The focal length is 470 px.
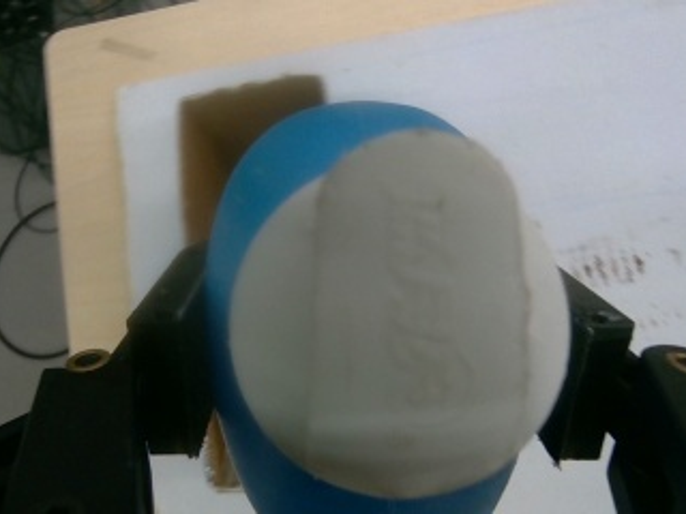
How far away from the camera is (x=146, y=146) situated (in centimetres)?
47.5

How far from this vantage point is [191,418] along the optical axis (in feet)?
0.252

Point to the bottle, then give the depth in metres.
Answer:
(371, 354), 0.062 metres

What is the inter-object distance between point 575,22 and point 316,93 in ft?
1.036

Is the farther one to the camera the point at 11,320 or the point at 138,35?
the point at 11,320

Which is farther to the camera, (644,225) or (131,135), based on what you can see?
(131,135)

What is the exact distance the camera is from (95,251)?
0.481 metres

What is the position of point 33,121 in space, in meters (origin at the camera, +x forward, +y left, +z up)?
(1.152, 0.807, 0.355)

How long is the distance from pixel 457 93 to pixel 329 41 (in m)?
0.142

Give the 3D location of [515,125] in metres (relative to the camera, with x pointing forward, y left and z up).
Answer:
(0.458, -0.165, 0.127)

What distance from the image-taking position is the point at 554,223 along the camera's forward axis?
44.6 cm

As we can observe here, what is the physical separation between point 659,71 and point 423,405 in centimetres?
52.7

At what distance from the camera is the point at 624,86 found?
458 mm

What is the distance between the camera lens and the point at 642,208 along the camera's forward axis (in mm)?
445

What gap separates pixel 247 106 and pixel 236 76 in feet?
0.628

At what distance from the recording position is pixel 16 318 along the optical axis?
3.785 feet

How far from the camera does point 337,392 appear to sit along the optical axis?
0.202 feet

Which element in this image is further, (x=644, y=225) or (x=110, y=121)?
(x=110, y=121)
